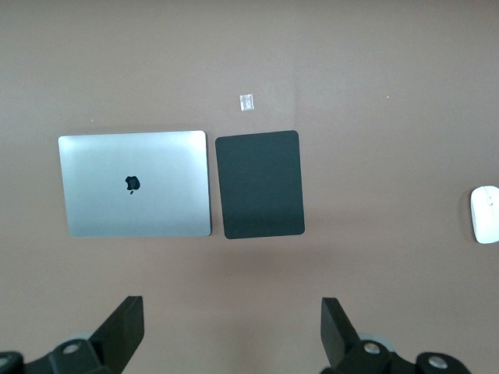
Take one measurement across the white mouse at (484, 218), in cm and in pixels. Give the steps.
True size ≈ 10.9 cm
Opposite edges: (484, 186), (484, 243)
Apparent size = 243 - 186 = 57 px
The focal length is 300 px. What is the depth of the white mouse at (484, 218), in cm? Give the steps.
Distance = focal length * true size / apparent size = 300 * 10.9 / 57 = 57.4 cm
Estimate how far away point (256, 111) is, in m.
0.58
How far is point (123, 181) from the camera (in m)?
0.61
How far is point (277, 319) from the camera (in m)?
0.64
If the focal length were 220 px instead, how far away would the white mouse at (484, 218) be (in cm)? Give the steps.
Distance = focal length * true size / apparent size = 220 * 10.9 / 57 = 42.1 cm
